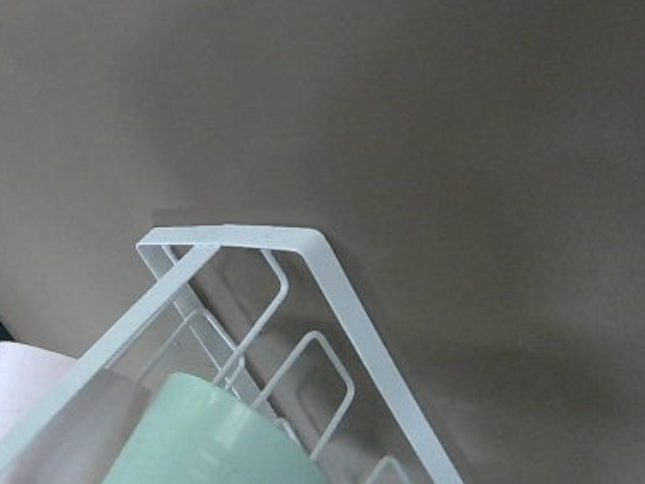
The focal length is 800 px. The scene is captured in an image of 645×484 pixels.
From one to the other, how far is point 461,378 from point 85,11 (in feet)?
0.733

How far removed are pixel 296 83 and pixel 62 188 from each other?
22.5cm

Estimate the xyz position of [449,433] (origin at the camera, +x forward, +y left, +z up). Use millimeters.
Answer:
(373, -57, -87)

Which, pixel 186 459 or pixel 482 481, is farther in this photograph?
pixel 482 481

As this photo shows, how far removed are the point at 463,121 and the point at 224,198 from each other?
0.468ft

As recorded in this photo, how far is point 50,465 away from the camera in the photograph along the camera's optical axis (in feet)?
1.100

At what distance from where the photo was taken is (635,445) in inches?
11.93

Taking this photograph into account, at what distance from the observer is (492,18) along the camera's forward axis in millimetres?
223

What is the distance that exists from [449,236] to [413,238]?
16 mm

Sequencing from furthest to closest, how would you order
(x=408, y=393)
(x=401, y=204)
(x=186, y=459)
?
(x=408, y=393) → (x=401, y=204) → (x=186, y=459)

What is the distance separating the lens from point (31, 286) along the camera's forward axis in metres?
0.600

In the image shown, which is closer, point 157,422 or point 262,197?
point 157,422

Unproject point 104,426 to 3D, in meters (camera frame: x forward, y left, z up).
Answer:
(0.350, 0.096, -0.081)

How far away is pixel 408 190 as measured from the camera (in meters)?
0.288

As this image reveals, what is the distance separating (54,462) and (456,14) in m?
0.244

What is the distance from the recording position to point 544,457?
341 millimetres

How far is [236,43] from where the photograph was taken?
29.2 cm

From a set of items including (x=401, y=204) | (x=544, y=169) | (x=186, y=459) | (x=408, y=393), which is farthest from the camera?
(x=408, y=393)

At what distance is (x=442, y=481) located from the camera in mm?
387

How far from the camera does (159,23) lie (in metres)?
0.311

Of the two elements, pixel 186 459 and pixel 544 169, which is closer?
pixel 544 169

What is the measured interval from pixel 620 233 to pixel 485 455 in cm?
15.7

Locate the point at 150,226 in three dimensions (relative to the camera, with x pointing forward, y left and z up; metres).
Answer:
(0.423, 0.092, 0.008)
